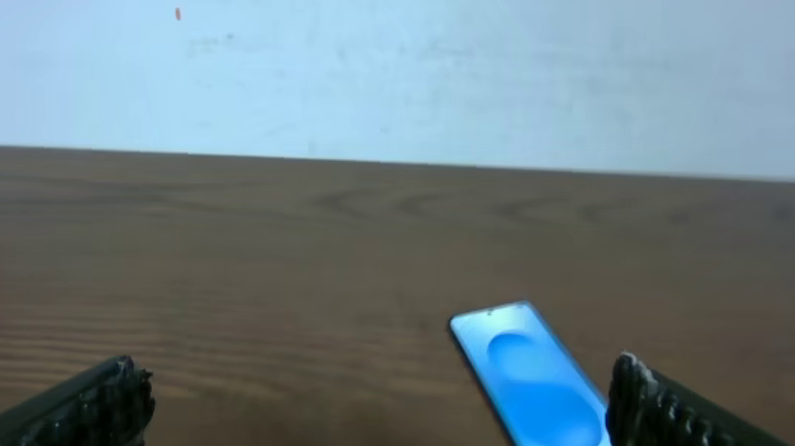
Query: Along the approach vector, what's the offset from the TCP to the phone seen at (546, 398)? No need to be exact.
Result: 17 cm
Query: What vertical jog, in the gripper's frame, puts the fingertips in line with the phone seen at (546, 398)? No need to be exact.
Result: 18 cm down
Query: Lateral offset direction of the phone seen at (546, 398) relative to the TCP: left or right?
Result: right
